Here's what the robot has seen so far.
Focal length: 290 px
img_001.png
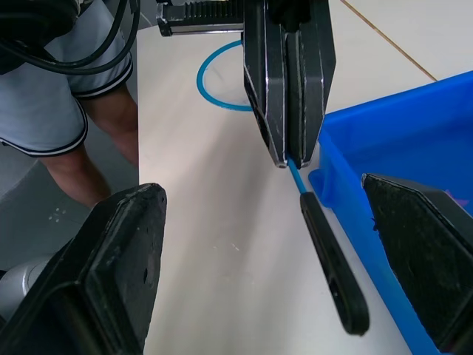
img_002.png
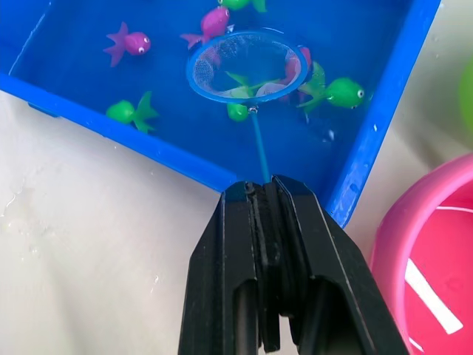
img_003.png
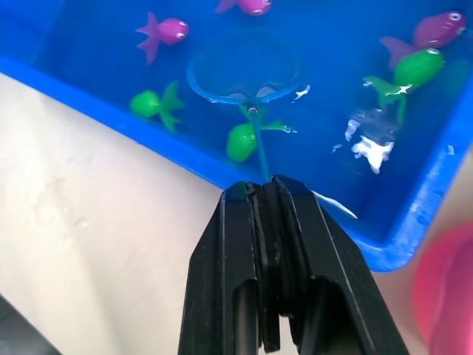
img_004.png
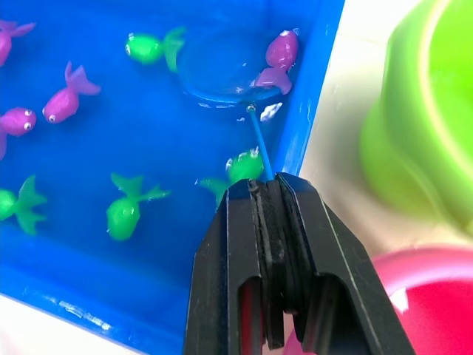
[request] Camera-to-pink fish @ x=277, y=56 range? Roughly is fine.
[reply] 7 inches
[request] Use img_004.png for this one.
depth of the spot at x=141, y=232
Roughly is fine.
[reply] 6 inches
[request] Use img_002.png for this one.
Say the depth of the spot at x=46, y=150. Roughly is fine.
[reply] 10 inches
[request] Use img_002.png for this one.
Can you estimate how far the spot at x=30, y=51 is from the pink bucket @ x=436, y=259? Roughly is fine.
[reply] 12 inches
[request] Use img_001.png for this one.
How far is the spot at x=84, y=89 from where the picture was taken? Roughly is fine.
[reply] 25 inches
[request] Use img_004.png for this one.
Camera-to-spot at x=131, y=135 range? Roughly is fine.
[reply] 7 inches
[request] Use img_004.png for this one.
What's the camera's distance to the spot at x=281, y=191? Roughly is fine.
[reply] 3 inches
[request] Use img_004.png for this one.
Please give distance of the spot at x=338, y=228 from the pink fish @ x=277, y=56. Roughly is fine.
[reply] 6 inches
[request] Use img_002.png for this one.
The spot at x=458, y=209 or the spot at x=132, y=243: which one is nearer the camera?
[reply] the spot at x=458, y=209
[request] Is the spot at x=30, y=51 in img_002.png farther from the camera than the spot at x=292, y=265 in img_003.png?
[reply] yes
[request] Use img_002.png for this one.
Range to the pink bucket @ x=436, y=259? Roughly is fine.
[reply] 7 inches
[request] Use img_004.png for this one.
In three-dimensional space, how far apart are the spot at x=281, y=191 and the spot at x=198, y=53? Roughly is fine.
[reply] 6 inches
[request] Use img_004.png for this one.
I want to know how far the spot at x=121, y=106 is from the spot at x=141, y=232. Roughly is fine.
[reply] 3 inches
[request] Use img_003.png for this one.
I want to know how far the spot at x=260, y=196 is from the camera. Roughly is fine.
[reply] 3 inches
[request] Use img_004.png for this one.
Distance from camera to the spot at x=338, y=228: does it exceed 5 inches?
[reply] no
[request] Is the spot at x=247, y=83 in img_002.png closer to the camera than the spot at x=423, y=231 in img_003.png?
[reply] no
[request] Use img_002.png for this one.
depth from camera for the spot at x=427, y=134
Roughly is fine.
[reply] 8 inches
